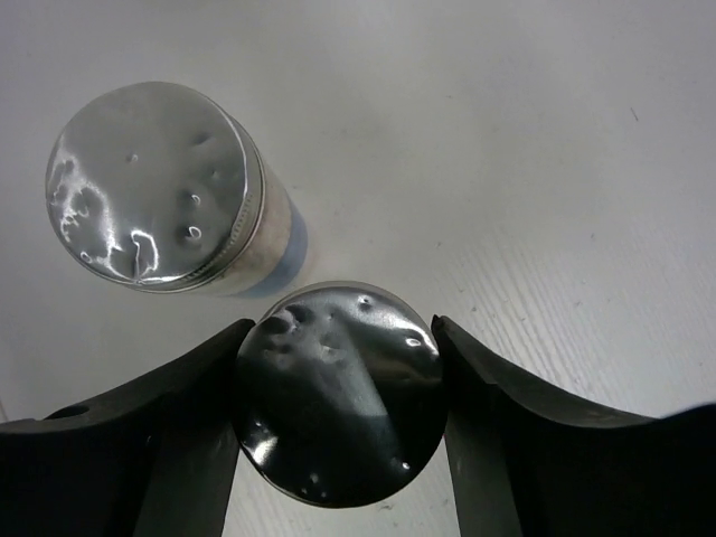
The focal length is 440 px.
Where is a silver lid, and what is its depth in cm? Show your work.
Pixel: (154, 187)
Edges: (74, 116), (232, 258)
Apparent size = √((232 - 74)² + (258 - 116)²) = 212 px
Physical size ≈ 5.7 cm
Depth = focal length × physical size / apparent size = 440 × 5.7 / 212 = 11.8 cm
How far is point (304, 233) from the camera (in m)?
0.263
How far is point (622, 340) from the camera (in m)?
0.255
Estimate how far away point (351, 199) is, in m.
0.264
